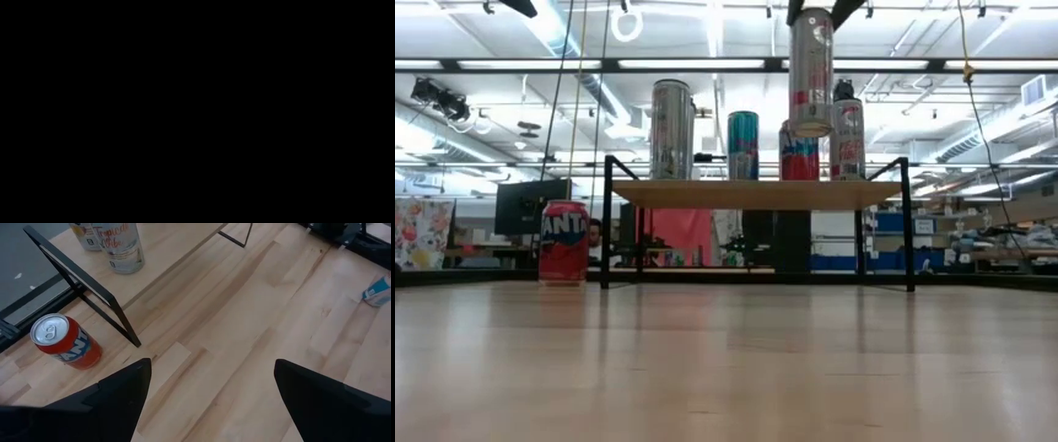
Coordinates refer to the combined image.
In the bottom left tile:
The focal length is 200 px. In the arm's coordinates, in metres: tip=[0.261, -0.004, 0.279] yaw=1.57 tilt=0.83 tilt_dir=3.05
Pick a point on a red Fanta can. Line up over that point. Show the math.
Red Fanta can: at (64, 340)
Where the gripper would land: (187, 416)
Error right in the picture ≈ -0.191 m
Error up in the picture ≈ 0.093 m
Picture right, in the arm's axes = (cos(yaw), sin(yaw)) = (cos(1.57), sin(1.57)) = (0.001, 1.000)
Picture up, in the arm's axes = (-sin(yaw), cos(yaw)) = (-1.000, 0.001)
Move = error right × picture right + error up × picture up = -0.191 × (0.001, 1.000) + 0.093 × (-1.000, 0.001) = (-0.093, -0.191) m
Target = tip + move = (0.261, -0.004) + (-0.093, -0.191) = (0.168, -0.195) m
Length of the move = √((-0.093)² + (-0.191)²) = 0.212 m
Lined up before moving (within 0.02 m)? 0.212 ≥ 0.02, so no
